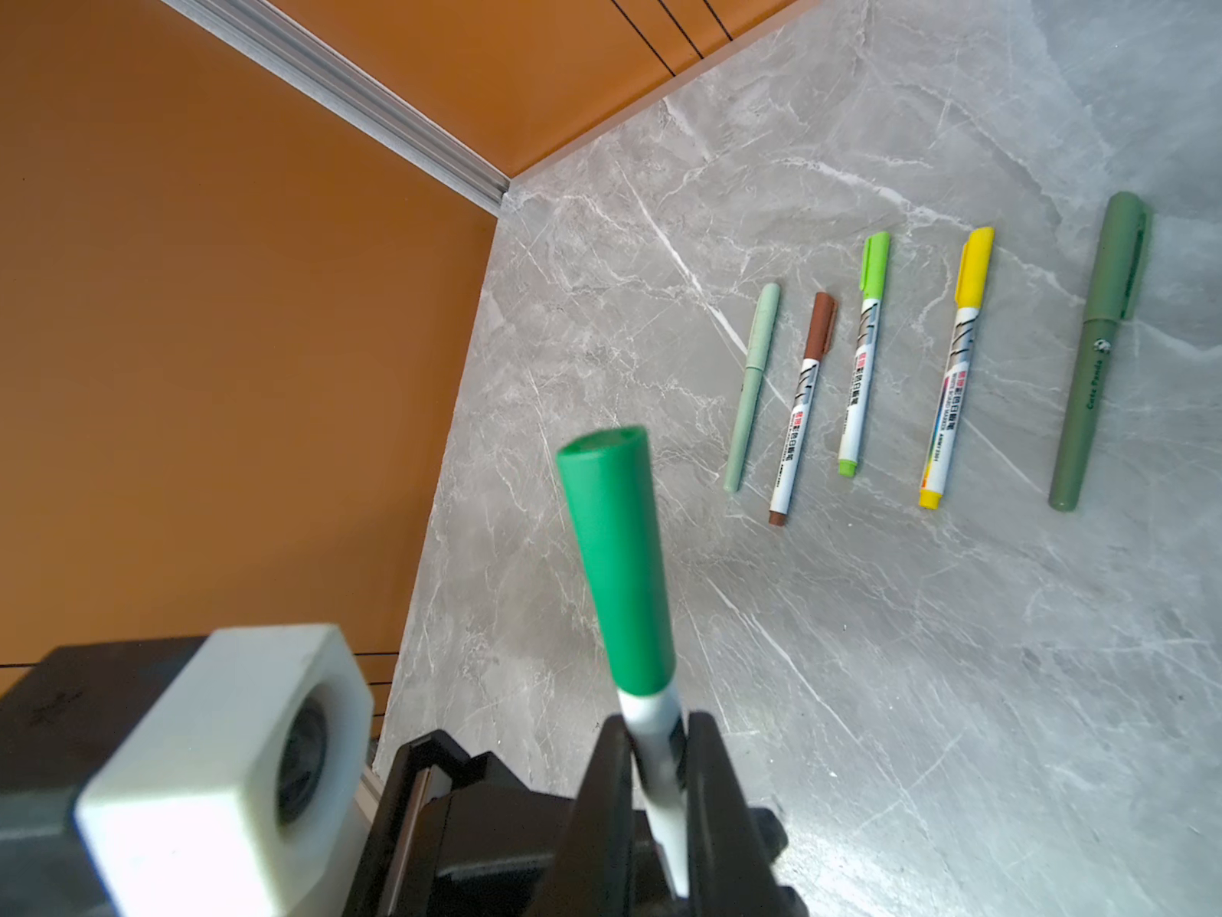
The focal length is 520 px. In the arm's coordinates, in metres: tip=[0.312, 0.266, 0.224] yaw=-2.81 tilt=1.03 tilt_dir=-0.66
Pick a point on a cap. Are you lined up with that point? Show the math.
Cap: pixel (619, 558)
Going straight down, the gripper lands at: (962, 686)
Offset right in the image ≈ 0.018 m, ignoring height (the point only appears left of the landing spot because of the viewpoint)
Offset up in the image ≈ 0.027 m
Image right, in the arm's axes = (cos(yaw), sin(yaw)) = (cos(-2.81), sin(-2.81)) = (-0.946, -0.326)
Image up, in the arm's axes = (-sin(yaw), cos(yaw)) = (0.326, -0.946)
Move = offset right × image right + offset up × image up = 0.018 × (-0.946, -0.326) + 0.027 × (0.326, -0.946) = (-0.008, -0.031) m
Goal = tip + move = (0.312, 0.266) + (-0.008, -0.031) = (0.304, 0.235) m
Length of the move = √((-0.008)² + (-0.031)²) = 0.032 m
Lined up (within 0.02 m)? 0.032 ≥ 0.02, so no
